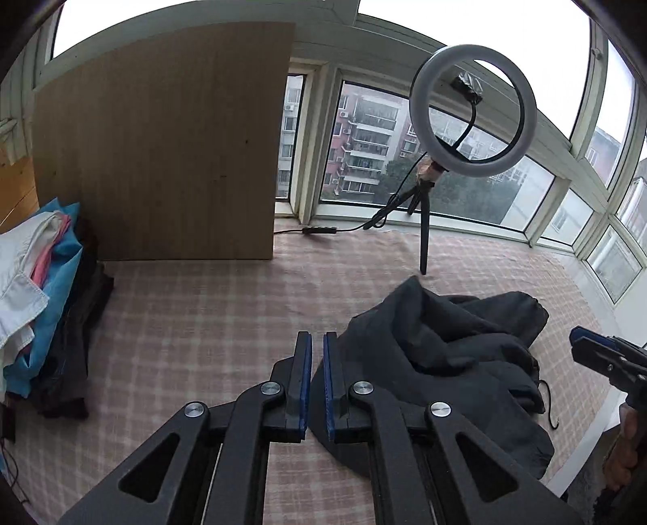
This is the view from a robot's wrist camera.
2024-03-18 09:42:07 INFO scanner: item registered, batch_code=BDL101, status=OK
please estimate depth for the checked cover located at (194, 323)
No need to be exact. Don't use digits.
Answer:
thirty-four centimetres
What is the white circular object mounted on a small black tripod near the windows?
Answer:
It is a ring light.
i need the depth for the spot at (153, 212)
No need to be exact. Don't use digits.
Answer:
thirty-four centimetres
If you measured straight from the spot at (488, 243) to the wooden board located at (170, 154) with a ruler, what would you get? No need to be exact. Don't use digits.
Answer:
eighty-five centimetres
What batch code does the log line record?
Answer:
The log line records the batch code BDL101.
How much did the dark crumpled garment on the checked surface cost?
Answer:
The photo can't show what the garment cost, so I can't tell.
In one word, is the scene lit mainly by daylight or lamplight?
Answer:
Daylight
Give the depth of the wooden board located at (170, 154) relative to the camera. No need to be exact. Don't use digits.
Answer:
twenty-nine centimetres
